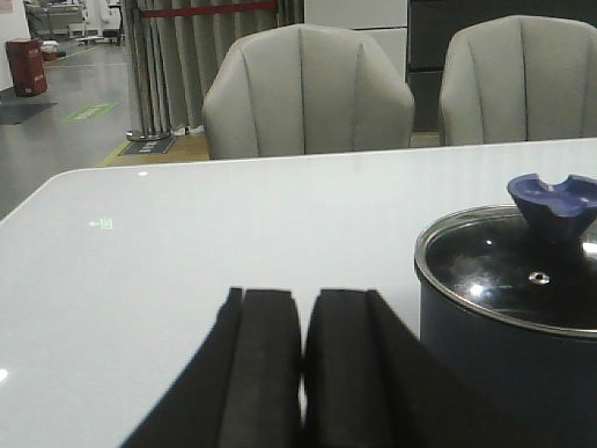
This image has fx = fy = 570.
1. In this image, which is closer: pixel 377,409 or pixel 486,295?
Pixel 377,409, it seems.
2. does pixel 203,176 sit further than 200cm away from the lens
No
3. what depth is pixel 257,43 at
Measure in cm.
The depth is 132.3cm.
4. Which is closer: pixel 67,314, pixel 360,119?
Pixel 67,314 is the nearer one.
5. what's the real distance pixel 486,295 to pixel 203,176
Measure in cm.
I get 56.6cm.
6. From where this photo was taken, how far away is pixel 231,261, in cm?
Close to 58.4cm.
